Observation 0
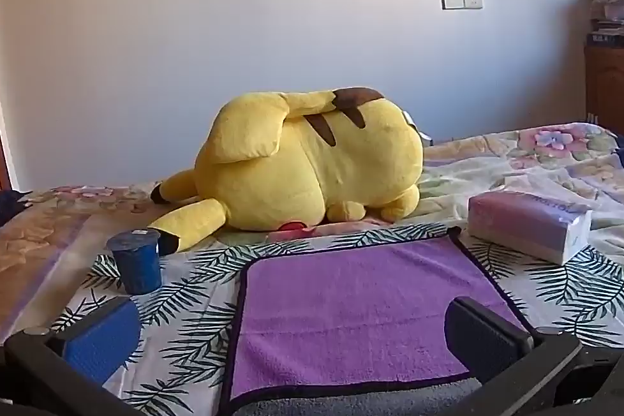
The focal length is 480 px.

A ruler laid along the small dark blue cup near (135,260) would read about 3.1 inches.
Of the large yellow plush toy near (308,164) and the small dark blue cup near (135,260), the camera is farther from the large yellow plush toy.
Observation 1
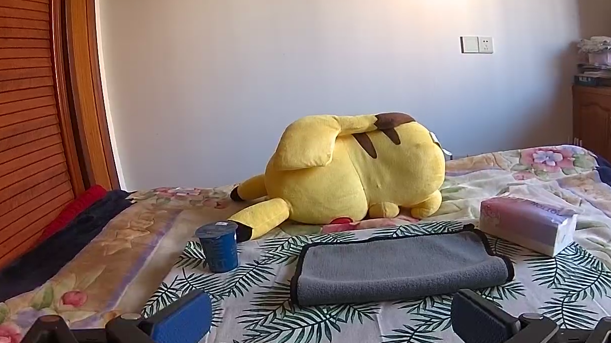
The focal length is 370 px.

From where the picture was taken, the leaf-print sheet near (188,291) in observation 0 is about 21.6 inches away.
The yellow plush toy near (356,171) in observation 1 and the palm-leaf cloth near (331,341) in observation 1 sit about 16.6 inches from each other.
